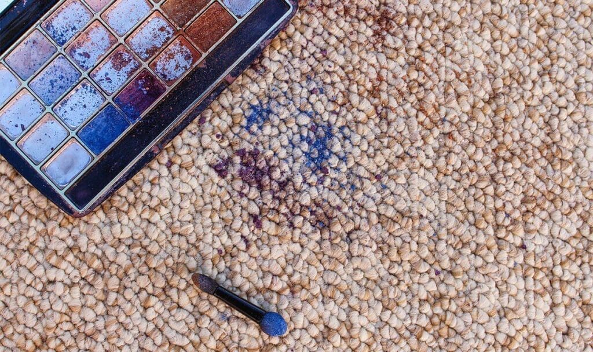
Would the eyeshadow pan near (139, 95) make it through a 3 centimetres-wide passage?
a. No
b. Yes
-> b.
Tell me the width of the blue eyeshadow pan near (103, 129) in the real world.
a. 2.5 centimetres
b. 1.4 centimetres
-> b.
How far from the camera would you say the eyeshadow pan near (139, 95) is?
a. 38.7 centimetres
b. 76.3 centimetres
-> a.
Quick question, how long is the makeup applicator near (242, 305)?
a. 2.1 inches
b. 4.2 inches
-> a.
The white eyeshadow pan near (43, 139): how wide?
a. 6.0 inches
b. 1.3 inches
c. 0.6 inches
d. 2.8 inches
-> c.
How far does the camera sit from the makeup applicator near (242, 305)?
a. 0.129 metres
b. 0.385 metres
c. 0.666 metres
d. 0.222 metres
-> b.
